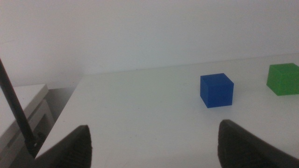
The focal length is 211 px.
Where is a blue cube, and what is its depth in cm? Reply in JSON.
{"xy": [217, 90], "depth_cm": 42.1}
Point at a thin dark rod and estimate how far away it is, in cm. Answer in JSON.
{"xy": [16, 109], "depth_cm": 43.2}
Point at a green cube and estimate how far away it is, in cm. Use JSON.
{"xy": [283, 79], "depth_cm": 43.9}
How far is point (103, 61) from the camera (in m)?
0.639
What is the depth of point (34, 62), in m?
0.637
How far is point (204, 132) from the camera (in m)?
0.374
